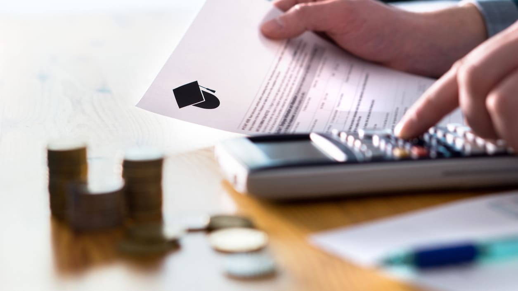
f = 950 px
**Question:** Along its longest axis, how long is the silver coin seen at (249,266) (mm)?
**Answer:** 23

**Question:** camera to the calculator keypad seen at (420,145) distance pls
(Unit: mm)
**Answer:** 546

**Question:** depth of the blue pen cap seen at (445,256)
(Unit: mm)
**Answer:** 397

